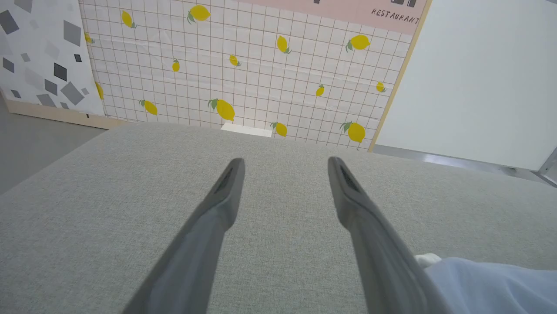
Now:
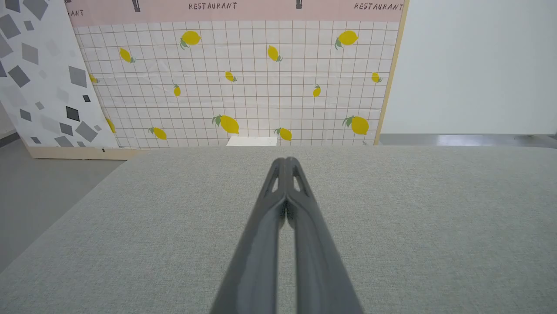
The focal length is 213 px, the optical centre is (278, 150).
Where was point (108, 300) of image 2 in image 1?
[68, 279]
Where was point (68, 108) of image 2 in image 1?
[56, 65]
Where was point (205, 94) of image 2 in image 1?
[205, 74]
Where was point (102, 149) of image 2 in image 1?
[87, 114]
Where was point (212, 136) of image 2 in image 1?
[205, 119]
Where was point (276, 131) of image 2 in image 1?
[272, 124]
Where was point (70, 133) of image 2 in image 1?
[55, 92]
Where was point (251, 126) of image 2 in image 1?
[247, 115]
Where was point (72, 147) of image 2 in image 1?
[54, 107]
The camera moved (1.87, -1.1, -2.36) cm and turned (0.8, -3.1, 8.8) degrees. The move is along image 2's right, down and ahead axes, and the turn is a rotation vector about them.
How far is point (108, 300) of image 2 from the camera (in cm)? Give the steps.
In image 1: (68, 279)
Lens distortion: too large to triangulate
Estimated depth ≈ 20.4 cm
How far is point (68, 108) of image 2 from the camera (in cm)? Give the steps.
In image 1: (56, 65)
Lens distortion: too large to triangulate
Estimated depth ≈ 96.0 cm
